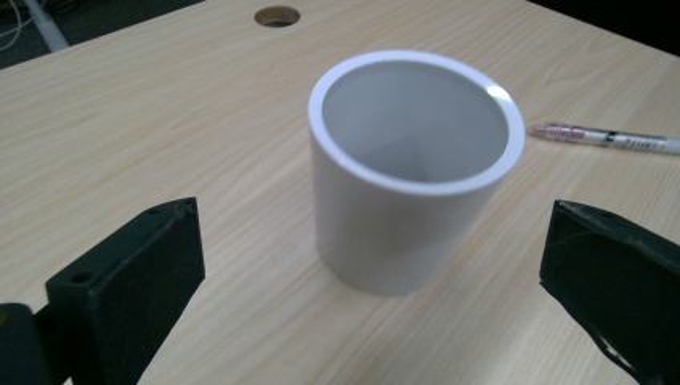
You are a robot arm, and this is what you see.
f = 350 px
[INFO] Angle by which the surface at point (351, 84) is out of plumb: 4°
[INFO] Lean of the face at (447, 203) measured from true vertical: 2°
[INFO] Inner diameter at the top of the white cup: 79mm
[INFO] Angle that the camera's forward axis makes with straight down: 37°
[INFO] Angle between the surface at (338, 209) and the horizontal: 89°
